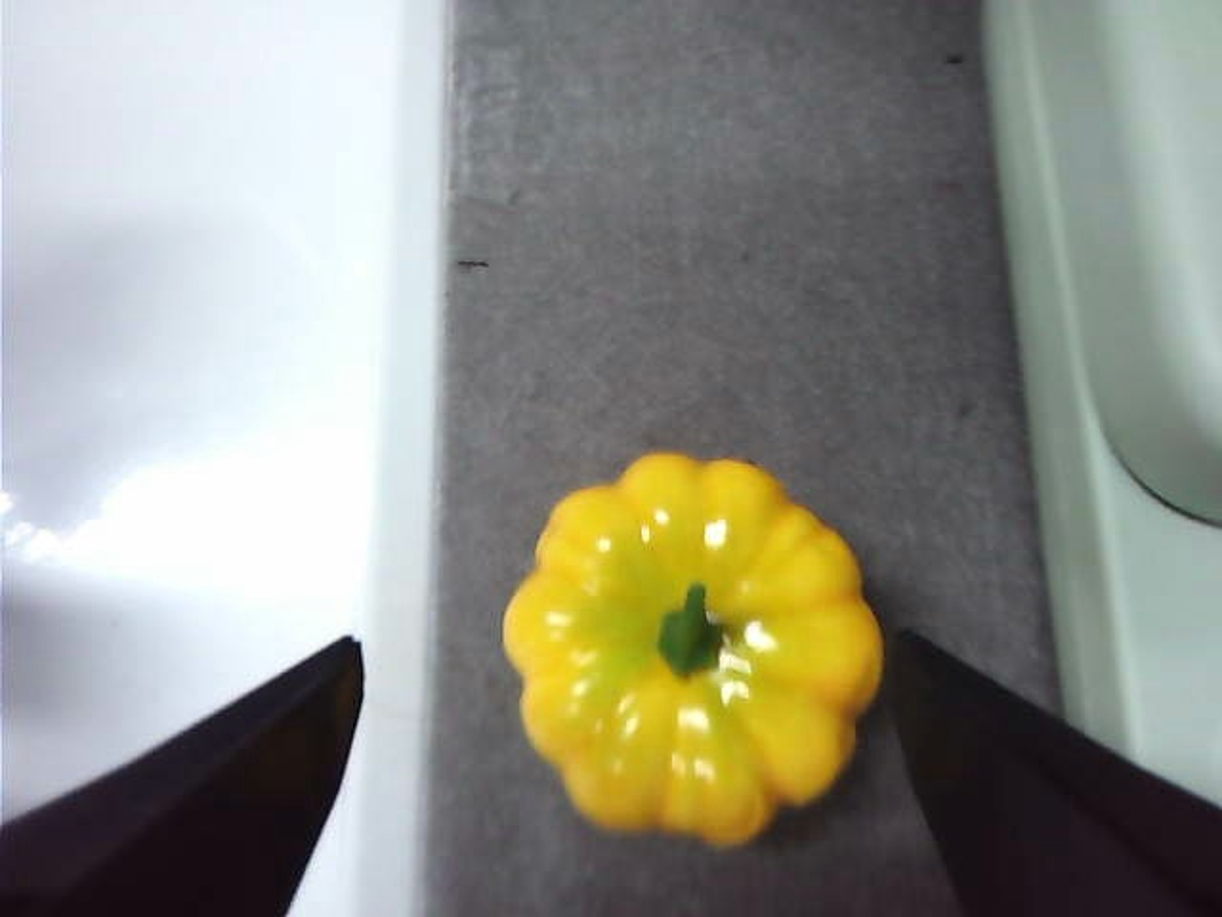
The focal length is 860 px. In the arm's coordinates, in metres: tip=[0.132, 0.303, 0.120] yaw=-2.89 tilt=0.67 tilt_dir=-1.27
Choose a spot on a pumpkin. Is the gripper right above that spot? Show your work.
Pumpkin: at (692, 640)
Spot straight below the gripper: (636, 677)
Error right in the picture ≈ 0.011 m
Error up in the picture ≈ 0.006 m
Picture right, in the arm's axes = (cos(yaw), sin(yaw)) = (cos(-2.89), sin(-2.89)) = (-0.969, -0.249)
Picture up, in the arm's axes = (-sin(yaw), cos(yaw)) = (0.249, -0.969)
Move = error right * picture right + error up * picture up = 0.011 * (-0.969, -0.249) + 0.006 * (0.249, -0.969) = (-0.009, -0.009) m
Goal = tip + move = (0.132, 0.303) + (-0.009, -0.009) = (0.123, 0.294) m
Distance to move = sqrt((-0.009)^2 + (-0.009)^2) = 0.013 m
Lined up (within 0.02 m)? 0.013 < 0.02, so yes
